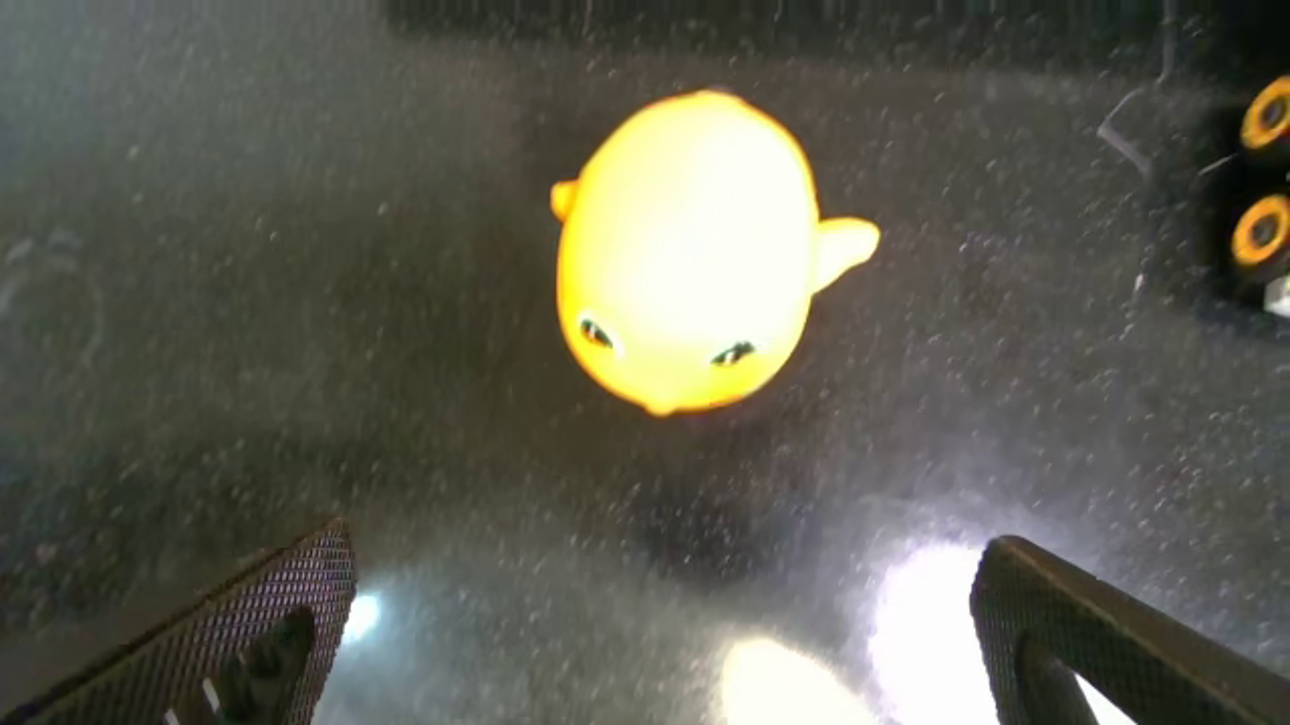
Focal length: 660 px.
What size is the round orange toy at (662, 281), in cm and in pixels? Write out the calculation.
Physical size ≈ 6.6 cm
Edges: (579, 360), (802, 152)
Size in the image = √((802 - 579)² + (360 - 152)²) = 305 px
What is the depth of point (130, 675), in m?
0.061
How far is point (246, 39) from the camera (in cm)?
31.3
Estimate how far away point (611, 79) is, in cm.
28.1
